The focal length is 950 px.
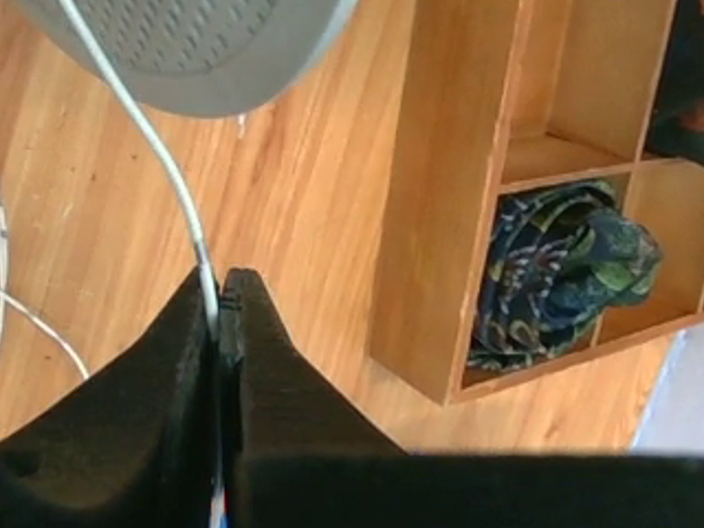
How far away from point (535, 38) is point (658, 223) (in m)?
0.138

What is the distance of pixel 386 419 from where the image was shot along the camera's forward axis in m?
0.432

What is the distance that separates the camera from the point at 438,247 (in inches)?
14.17

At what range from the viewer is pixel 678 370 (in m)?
0.584

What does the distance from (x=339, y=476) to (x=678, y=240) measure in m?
0.473

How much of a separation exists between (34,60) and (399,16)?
0.464ft

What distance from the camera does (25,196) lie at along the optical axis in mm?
275

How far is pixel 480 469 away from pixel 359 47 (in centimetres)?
31.7

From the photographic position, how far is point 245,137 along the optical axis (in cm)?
32.0

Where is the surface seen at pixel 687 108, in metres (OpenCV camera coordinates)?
(0.131, -0.062, 0.381)

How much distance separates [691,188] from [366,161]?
188mm

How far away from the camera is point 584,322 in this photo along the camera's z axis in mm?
389

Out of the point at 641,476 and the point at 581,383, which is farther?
the point at 581,383

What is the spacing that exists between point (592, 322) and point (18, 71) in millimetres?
266

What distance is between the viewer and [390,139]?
0.367 m

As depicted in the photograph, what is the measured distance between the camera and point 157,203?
1.008ft

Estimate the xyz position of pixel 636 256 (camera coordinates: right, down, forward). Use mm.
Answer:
(106, -4, 368)

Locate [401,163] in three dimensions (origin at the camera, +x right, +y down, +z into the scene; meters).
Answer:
(0.018, -0.039, 0.367)

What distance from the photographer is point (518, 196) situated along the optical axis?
1.175 feet
